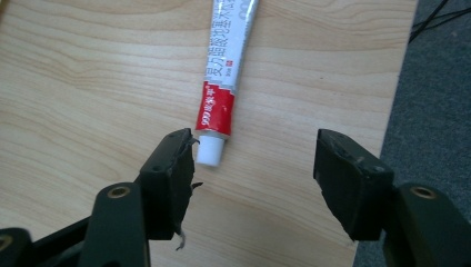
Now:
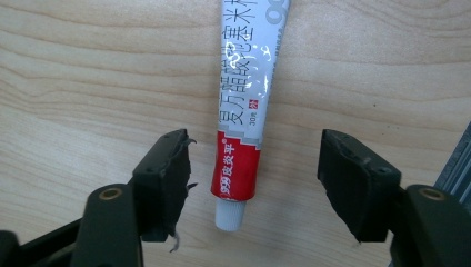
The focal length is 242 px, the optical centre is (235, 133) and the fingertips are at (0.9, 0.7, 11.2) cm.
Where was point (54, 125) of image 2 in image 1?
[86, 93]
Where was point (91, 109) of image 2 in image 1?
[117, 82]
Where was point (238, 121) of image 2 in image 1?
[218, 74]
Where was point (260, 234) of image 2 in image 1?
[238, 190]
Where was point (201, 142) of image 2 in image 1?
[192, 106]
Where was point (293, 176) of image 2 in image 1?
[264, 134]
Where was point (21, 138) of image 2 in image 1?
[58, 103]
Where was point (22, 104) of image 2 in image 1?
[68, 78]
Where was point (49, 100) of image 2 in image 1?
[88, 75]
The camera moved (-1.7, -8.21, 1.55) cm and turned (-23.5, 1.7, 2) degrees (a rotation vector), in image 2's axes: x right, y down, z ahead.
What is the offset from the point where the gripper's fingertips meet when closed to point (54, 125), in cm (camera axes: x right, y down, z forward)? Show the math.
In image 1: (86, 93)
Lens distortion: small
Corrected for the turn = (86, 93) rotated by (23.5, -1.7, -2) degrees = (46, -19)
Shift in y = -19 − 125 = -144 px
Pixels from centre = -19 − 133 = -152 px
Depth = (focal length × move down − pixels from centre × move ahead) ÷ shift = (242 × (-8.21) − (-152) × 1.55) ÷ (-144) = (-1986.82 − (-235.6)) ÷ (-144) = -1751.22 ÷ (-144) = 12.2 cm
Right of the camera = (x − centre x) × depth ÷ focal length = (54 − 235) × 12.2 ÷ 242 = -9.1 cm
Down from the camera = (y − centre y) × depth ÷ focal length = (125 − 133) × 12.2 ÷ 242 = -0.4 cm
From the fingertips = (right, down, depth) − fingertips = (-9.1, -0.4, 12.2) − (0.9, 0.7, 11.2) = (-10.0, -1.1, 1.0) cm
Between the fingers? no
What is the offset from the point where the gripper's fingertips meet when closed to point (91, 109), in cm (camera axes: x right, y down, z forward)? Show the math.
In image 1: (117, 82)
Lens distortion: small
Corrected for the turn = (117, 82) rotated by (23.5, -1.7, -2) degrees = (79, -35)
Shift in y = -35 − 109 = -144 px
Pixels from centre = -35 − 133 = -168 px
Depth = (focal length × move down − pixels from centre × move ahead) ÷ shift = (242 × (-8.21) − (-168) × 1.55) ÷ (-144) = (-1986.82 − (-260.4)) ÷ (-144) = -1726.42 ÷ (-144) = 12.0 cm
Right of the camera = (x − centre x) × depth ÷ focal length = (91 − 235) × 12.0 ÷ 242 = -7.1 cm
Down from the camera = (y − centre y) × depth ÷ focal length = (109 − 133) × 12.0 ÷ 242 = -1.2 cm
From the fingertips = (right, down, depth) − fingertips = (-7.1, -1.2, 12.0) − (0.9, 0.7, 11.2) = (-8.0, -1.9, 0.8) cm
Between the fingers? no
